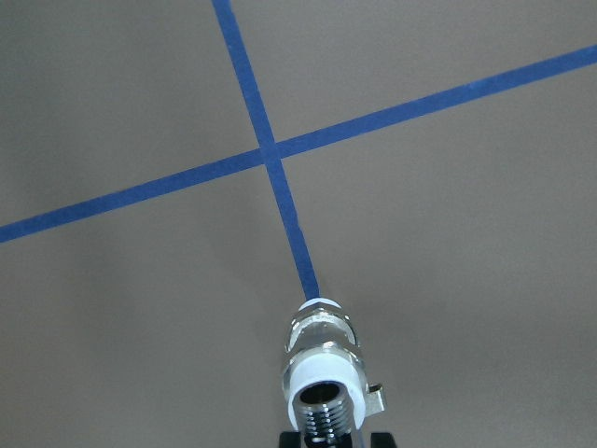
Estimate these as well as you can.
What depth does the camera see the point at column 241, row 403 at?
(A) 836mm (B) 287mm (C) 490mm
B

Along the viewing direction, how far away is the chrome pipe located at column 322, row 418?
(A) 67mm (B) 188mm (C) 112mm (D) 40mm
B

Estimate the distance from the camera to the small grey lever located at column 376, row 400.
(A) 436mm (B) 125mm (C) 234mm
C

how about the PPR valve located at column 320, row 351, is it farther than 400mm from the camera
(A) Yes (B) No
B

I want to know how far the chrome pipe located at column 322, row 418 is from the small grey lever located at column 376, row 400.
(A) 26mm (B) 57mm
B

